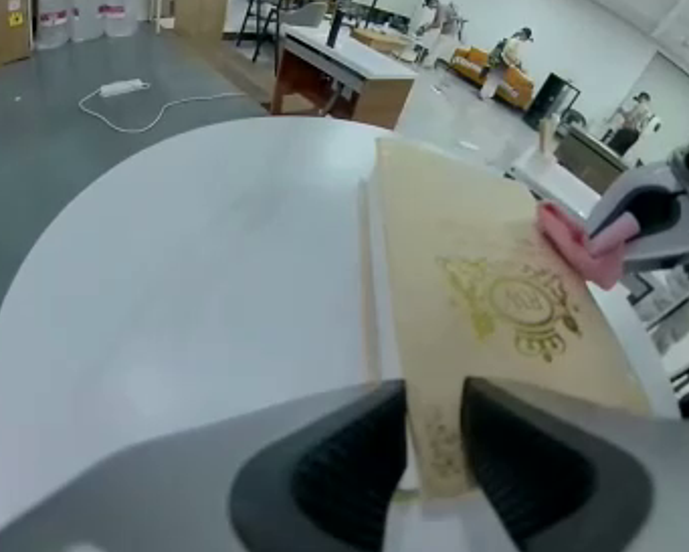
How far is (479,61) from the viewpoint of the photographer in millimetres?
4442

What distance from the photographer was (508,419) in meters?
0.080

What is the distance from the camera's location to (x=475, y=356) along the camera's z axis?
0.120m

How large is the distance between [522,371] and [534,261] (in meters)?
0.094

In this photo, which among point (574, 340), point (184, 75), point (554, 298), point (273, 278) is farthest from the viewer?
point (184, 75)

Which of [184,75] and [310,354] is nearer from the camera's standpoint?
[310,354]

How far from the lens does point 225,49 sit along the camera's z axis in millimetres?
2666

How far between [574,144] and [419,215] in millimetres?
3322

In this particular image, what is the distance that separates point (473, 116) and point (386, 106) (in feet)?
9.946

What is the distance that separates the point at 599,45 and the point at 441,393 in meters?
6.259

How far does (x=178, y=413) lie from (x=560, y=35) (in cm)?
632.4

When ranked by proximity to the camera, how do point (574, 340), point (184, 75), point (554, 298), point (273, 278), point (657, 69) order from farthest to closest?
point (657, 69), point (184, 75), point (273, 278), point (554, 298), point (574, 340)

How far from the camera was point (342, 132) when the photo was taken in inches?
12.37

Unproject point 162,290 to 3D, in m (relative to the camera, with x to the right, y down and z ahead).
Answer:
(-0.102, 0.010, 0.169)

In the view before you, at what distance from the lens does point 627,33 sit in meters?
2.536

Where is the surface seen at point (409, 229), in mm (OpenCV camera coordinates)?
(36, -26, 167)

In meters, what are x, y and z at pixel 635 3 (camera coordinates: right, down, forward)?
(4.056, -4.040, 1.988)

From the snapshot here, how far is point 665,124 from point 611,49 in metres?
1.652

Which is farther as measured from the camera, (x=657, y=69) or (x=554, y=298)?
(x=657, y=69)

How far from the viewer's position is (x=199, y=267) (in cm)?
18.3

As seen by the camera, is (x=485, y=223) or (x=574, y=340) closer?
(x=574, y=340)

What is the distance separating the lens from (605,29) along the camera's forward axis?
2.745 metres

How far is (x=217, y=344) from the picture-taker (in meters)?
0.159
